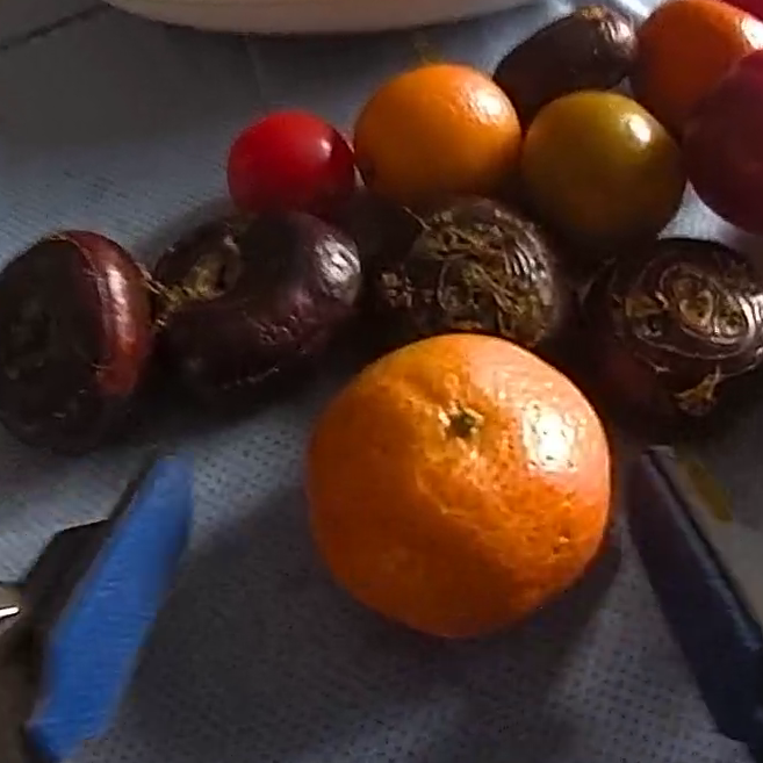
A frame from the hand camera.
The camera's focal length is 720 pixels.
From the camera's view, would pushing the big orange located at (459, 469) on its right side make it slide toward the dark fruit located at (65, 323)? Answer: yes
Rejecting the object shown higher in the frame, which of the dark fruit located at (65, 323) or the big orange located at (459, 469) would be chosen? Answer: the big orange
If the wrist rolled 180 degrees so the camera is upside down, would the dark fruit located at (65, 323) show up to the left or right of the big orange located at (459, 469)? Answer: right
